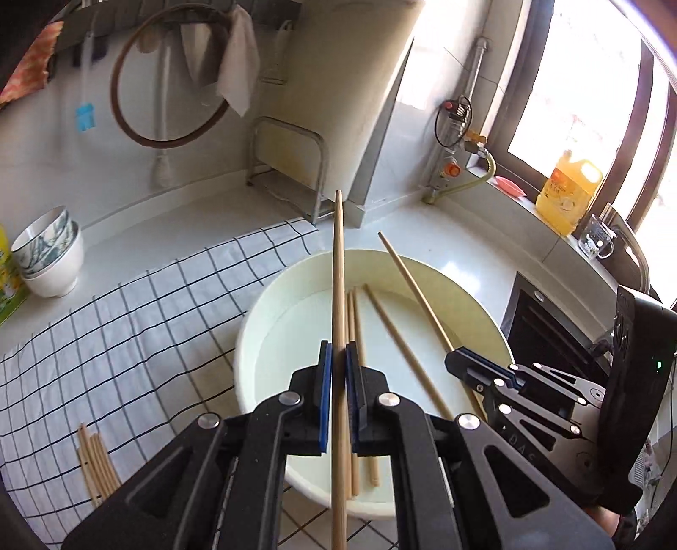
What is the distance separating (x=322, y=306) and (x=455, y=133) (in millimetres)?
548

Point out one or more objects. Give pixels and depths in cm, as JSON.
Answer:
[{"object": "cream basin", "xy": [262, 322], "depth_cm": 24.9}]

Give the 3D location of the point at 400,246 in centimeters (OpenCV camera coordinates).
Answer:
(12.1, -7.2, 48.9)

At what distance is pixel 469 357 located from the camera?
0.16 m

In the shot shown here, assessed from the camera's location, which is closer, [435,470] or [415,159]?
[435,470]

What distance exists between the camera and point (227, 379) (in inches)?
9.68

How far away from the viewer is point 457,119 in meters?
0.49

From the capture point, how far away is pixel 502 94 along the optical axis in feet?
1.50

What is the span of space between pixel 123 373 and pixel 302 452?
27.9cm

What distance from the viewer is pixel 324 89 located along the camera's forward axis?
0.34 metres

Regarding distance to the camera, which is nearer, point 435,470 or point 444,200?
point 435,470

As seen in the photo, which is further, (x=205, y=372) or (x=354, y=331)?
(x=354, y=331)

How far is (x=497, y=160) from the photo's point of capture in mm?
628

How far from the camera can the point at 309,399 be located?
0.08 m

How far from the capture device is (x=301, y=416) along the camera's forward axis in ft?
0.24

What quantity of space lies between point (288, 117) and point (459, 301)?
0.42m

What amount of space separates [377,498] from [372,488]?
0.038ft

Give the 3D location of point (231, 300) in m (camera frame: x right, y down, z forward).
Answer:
(-0.139, 0.021, 0.319)
